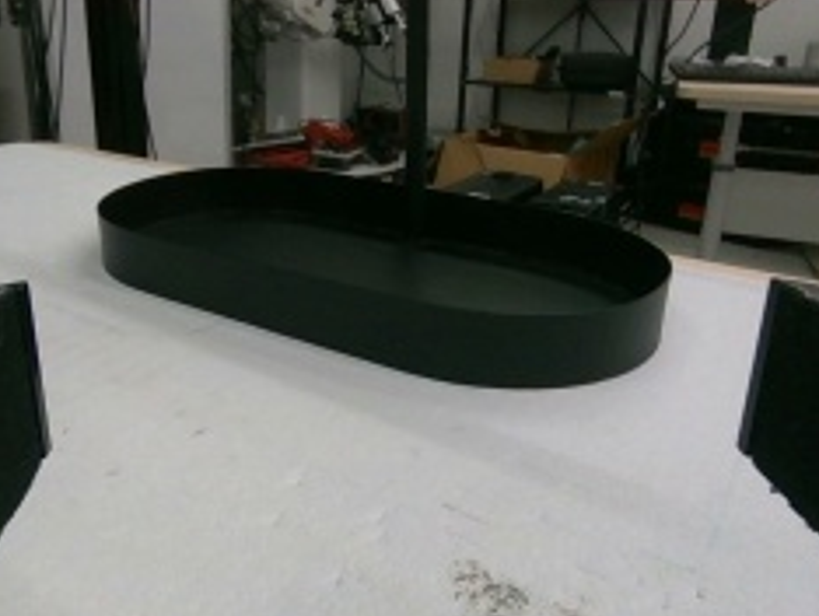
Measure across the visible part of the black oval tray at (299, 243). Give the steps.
Real span ≈ 25.3 cm
Edge pixels: (102, 229), (658, 322)
Span in the image = √((658 - 102)² + (322 - 229)²) = 564 px
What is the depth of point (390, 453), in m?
0.24
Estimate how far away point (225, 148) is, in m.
2.98
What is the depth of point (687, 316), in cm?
34.3
